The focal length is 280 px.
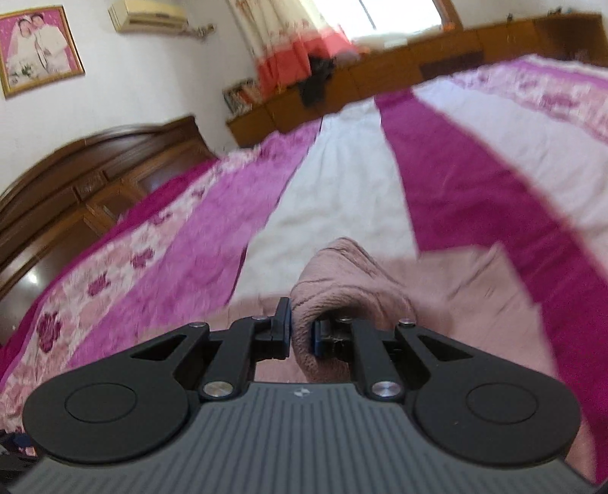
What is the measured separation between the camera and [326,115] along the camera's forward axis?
213.8 cm

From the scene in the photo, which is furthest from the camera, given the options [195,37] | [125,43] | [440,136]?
[195,37]

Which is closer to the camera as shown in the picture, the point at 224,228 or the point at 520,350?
the point at 520,350

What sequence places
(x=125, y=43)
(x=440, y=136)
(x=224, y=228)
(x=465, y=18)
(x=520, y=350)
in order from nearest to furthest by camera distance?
(x=520, y=350)
(x=440, y=136)
(x=224, y=228)
(x=125, y=43)
(x=465, y=18)

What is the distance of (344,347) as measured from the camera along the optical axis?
3.54 inches

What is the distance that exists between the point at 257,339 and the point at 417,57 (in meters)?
2.37

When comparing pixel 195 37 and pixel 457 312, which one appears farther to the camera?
pixel 195 37

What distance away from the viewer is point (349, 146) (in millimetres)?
780

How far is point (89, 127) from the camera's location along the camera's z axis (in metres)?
1.11

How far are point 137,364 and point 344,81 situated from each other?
232.9 cm

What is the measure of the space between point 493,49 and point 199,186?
2353 millimetres

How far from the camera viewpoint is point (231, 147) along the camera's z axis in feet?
7.86

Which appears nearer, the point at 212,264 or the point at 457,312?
the point at 457,312

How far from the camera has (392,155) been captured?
0.57 metres

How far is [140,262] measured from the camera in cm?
72.2

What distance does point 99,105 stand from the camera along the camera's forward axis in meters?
1.18

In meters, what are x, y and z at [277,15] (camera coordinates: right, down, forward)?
(-0.222, -1.918, 1.900)

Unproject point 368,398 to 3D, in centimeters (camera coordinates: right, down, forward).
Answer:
(1.4, 3.5, 5.4)

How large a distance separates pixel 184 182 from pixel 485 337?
4.504 feet

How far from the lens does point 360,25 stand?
206.9 cm

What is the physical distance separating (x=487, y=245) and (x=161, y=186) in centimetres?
137.1

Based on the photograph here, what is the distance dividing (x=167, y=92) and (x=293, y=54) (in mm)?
1069

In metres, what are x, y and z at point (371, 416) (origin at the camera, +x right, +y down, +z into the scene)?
(0.013, 0.036, 0.047)
